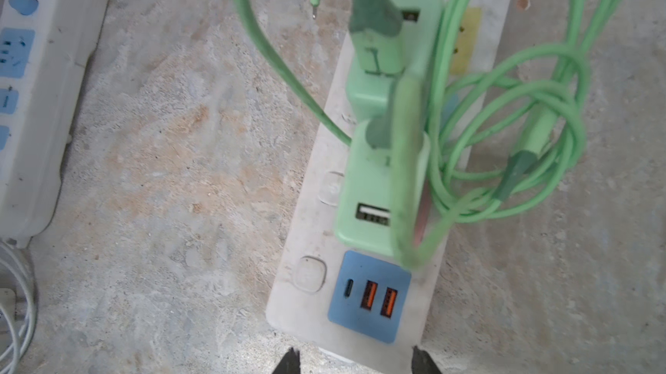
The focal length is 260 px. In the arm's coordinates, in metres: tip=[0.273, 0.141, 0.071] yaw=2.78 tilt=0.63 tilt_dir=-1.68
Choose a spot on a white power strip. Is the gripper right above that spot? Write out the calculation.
White power strip: at (55, 5)
Going straight down, the gripper lands at: (364, 340)
Gap right in the picture ≈ -0.212 m
Gap up in the picture ≈ 0.202 m
Picture right, in the arm's axes = (cos(yaw), sin(yaw)) = (cos(2.78), sin(2.78)) = (-0.935, 0.354)
Picture up, in the arm's axes = (-sin(yaw), cos(yaw)) = (-0.354, -0.935)
Move = gap right × picture right + gap up × picture up = -0.212 × (-0.935, 0.354) + 0.202 × (-0.354, -0.935) = (0.127, -0.264) m
New position = tip + move = (0.273, 0.141) + (0.127, -0.264) = (0.400, -0.123) m
Length of the move = √(0.127² + (-0.264)²) = 0.293 m
Lined up (within 0.02 m)? 0.293 ≥ 0.02, so no
